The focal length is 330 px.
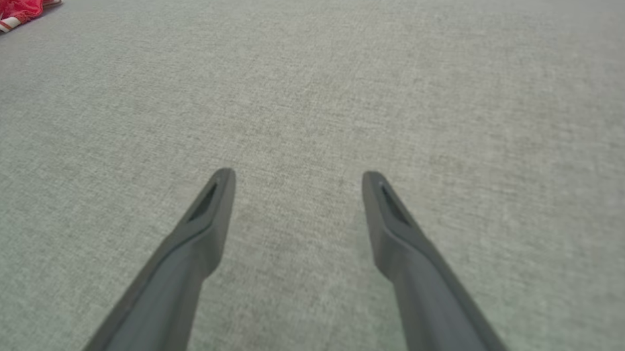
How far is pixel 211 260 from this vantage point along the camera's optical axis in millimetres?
84

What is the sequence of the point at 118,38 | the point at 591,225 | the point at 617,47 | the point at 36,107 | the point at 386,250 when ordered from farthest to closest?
the point at 118,38
the point at 36,107
the point at 617,47
the point at 591,225
the point at 386,250

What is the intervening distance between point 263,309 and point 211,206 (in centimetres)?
3.8

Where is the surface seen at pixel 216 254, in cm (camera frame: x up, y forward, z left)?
(-2.1, 8.6, 2.5)

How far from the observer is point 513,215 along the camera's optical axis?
0.365 ft

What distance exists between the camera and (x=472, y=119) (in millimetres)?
142

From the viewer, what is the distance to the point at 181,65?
0.204 metres

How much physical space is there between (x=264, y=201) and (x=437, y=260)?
0.070 metres

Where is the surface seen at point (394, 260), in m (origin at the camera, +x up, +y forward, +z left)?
(-0.021, 0.081, -0.020)

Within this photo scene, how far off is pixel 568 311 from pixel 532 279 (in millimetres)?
11

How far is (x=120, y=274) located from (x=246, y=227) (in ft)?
0.157

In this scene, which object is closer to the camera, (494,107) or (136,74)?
(494,107)

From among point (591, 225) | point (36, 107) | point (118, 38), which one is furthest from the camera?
point (118, 38)

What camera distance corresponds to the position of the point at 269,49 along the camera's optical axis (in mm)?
203

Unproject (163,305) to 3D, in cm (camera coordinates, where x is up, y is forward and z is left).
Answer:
(-2.6, 6.5, 3.0)

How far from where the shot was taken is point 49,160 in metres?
0.158

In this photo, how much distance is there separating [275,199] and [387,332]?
5.9cm

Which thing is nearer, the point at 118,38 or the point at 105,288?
the point at 105,288

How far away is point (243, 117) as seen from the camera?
0.528ft

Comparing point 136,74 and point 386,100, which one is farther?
point 136,74

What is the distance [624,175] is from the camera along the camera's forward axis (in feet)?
0.381

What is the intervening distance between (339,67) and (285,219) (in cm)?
10.0

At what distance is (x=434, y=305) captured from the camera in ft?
0.219
